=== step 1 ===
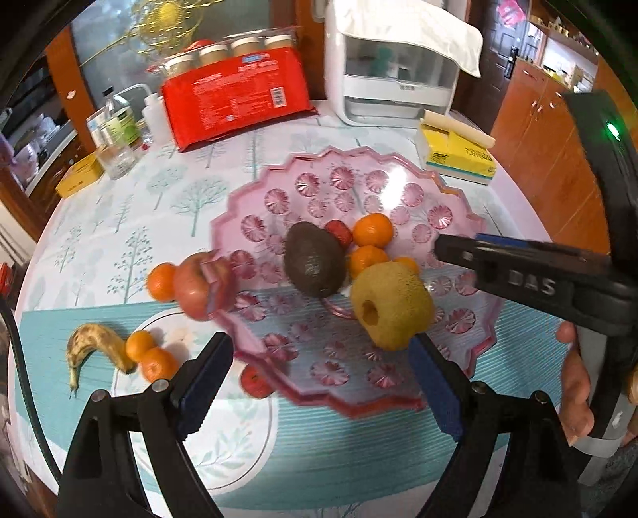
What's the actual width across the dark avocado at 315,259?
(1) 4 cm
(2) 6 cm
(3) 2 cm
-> 2
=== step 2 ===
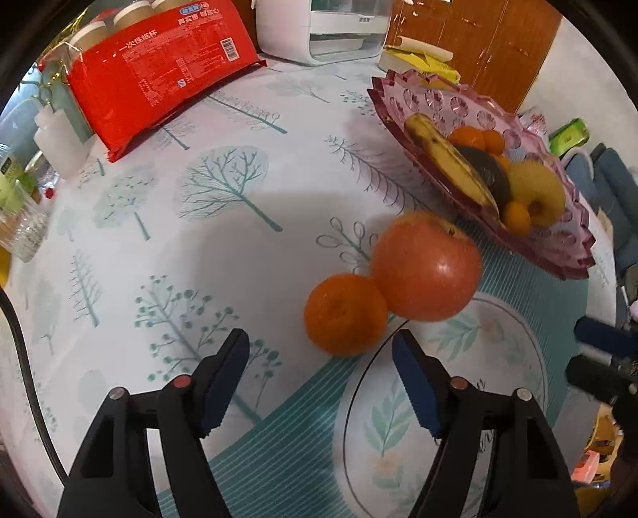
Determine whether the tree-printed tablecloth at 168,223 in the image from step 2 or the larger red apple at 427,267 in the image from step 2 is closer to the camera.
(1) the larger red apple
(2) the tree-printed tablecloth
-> 1
